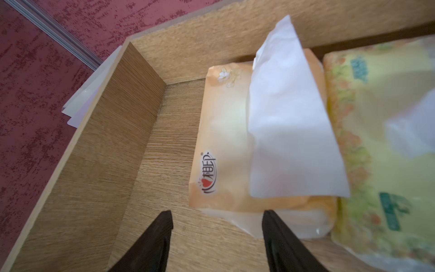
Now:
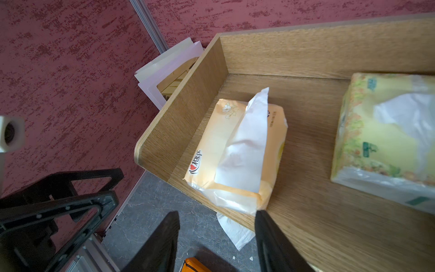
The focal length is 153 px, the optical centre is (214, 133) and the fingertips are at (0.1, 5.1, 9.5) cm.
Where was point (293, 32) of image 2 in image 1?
[223, 11]
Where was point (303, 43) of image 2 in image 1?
[244, 23]
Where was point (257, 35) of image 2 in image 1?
[177, 27]
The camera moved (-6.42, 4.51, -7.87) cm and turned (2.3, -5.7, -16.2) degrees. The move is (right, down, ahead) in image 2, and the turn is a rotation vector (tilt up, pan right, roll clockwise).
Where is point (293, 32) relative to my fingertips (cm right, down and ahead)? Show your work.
Match in image 1: (223, 11)
Lens distortion: small
With the camera's turn undone = (223, 11) rotated by (-2.3, 5.7, 16.2) degrees = (270, 28)
Disparity in x = 270 - 293 = -23 px
Pixels from centre = 270 - 214 = 56 px
Depth = (focal length * move right - pixels from centre * move ahead) / disparity = (153 * (-6.42) - 56 * (-7.87)) / (-23) = (-982.26 - (-440.72)) / (-23) = -541.54 / (-23) = 23.5 cm
Right of the camera: about 12.1 cm
Down from the camera: about -14.5 cm
Offset = (right, down, depth) - fingertips = (12.1, -14.5, 23.5) - (0.1, 5.1, 9.5) = (12.0, -19.6, 14.0) cm
Between the fingers? no
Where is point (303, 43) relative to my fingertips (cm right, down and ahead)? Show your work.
Match in image 1: (244, 23)
Lens distortion: small, but non-square pixels can throw off triangulation
Depth by eye: about 23.2 cm
Right of the camera: about 13.6 cm
Down from the camera: about -12.8 cm
Offset = (right, down, depth) - fingertips = (13.6, -12.8, 23.2) - (0.1, 5.1, 9.5) = (13.5, -17.9, 13.7) cm
Between the fingers? no
